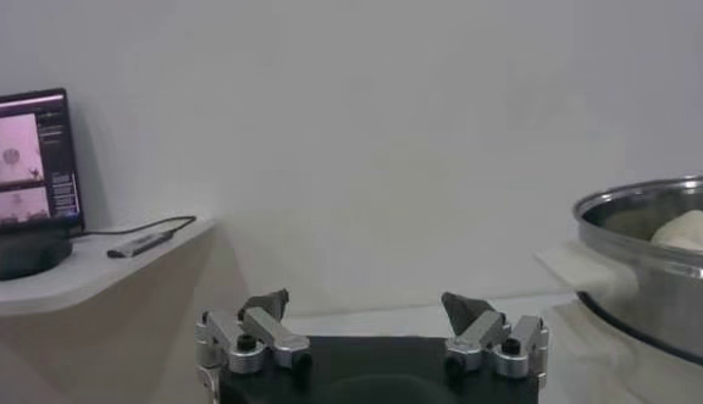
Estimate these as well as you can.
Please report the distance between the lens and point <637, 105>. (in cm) About 62.7 centimeters.
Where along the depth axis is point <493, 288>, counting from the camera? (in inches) About 27.2 inches.
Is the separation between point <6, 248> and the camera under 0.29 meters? No.
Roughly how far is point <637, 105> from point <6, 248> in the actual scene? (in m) About 0.904 meters.
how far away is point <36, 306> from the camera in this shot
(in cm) About 38.8 centimeters.
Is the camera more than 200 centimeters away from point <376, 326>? No.
